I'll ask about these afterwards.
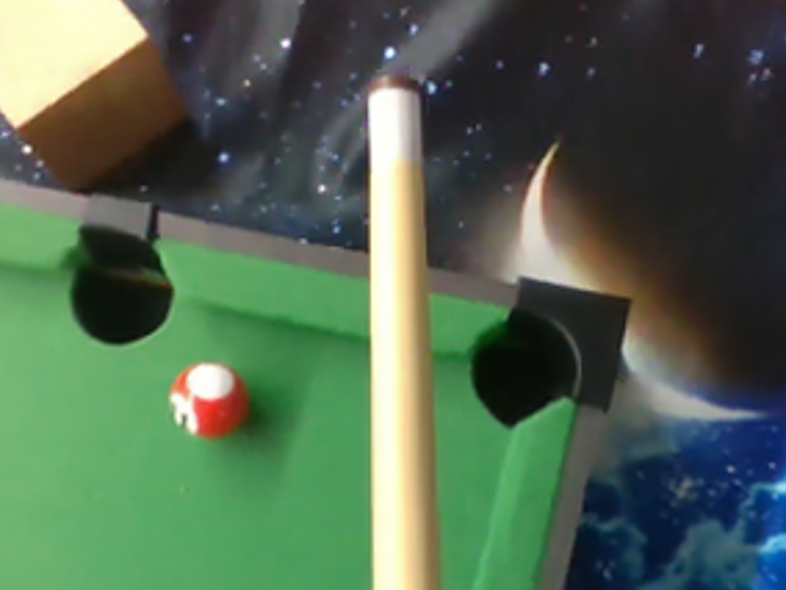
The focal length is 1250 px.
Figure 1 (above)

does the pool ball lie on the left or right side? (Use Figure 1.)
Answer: left
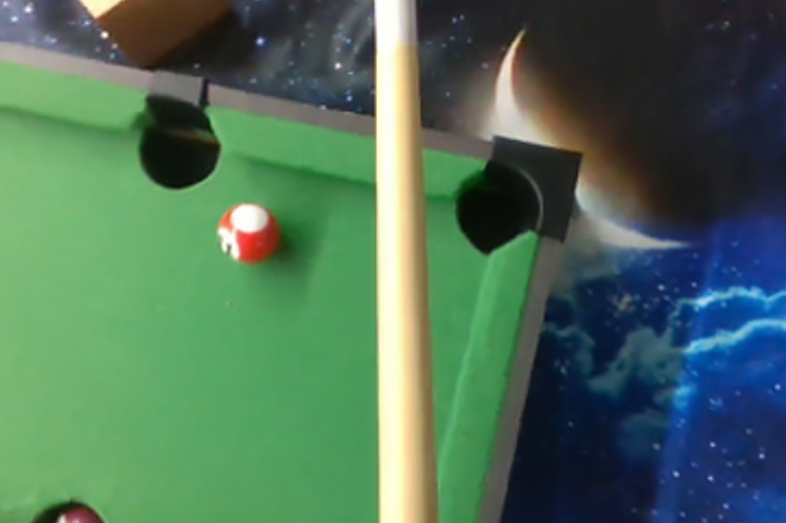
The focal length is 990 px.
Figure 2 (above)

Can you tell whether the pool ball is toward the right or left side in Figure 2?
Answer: left
